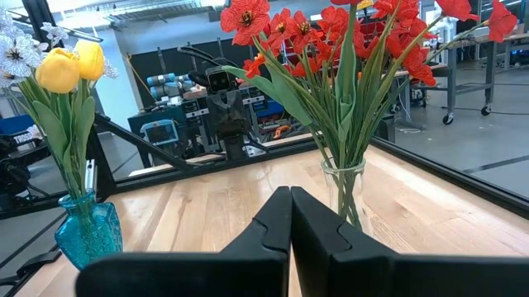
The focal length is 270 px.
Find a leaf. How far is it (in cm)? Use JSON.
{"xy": [50, 123], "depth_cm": 30.7}
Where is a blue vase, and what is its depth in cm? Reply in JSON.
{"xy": [88, 239], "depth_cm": 36.7}
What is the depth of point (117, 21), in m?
4.118
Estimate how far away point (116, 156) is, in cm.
389.7
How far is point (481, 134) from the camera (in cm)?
262.0
